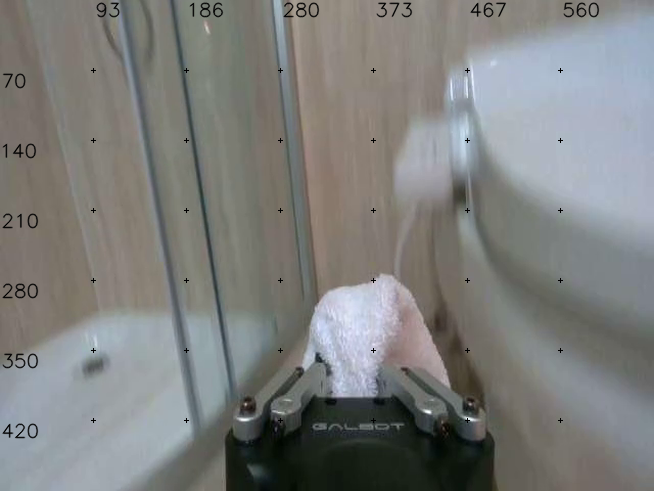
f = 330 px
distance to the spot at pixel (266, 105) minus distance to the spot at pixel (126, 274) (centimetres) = -26
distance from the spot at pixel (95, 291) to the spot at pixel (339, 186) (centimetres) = 88
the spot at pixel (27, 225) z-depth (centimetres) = 97
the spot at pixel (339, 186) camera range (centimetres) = 86
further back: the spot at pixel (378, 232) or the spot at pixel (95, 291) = spot at pixel (95, 291)
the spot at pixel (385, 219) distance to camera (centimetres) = 84
